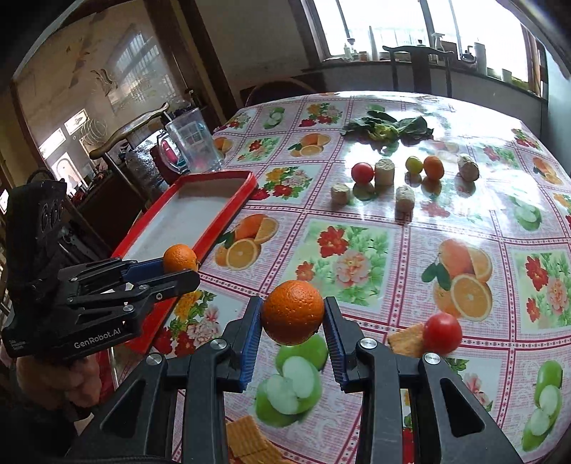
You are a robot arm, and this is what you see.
Prompt: Estimate the camera's range to the red tomato located at (443,333).
[A] 12 cm
[B] 24 cm
[C] 48 cm
[D] 6 cm
Response: A

Prompt: Estimate the camera's range to the tray located at (200,214).
[A] 57 cm
[B] 12 cm
[C] 34 cm
[D] 20 cm
Response: C

Prompt: How far from the tray located at (200,214) is the red tomato located at (443,333)?
[A] 23 cm
[B] 86 cm
[C] 36 cm
[D] 56 cm
Response: C

Prompt: quick q: the point at (131,184) under 120 cm from the cam?
[A] Yes
[B] No
Response: A

Prompt: How far does the point at (306,61) sit from the point at (131,184)?
[A] 76 cm
[B] 149 cm
Response: B

Prompt: Which is nearer to us in this shot, the point at (306,61) or the point at (213,353)?
[A] the point at (306,61)
[B] the point at (213,353)
Response: B

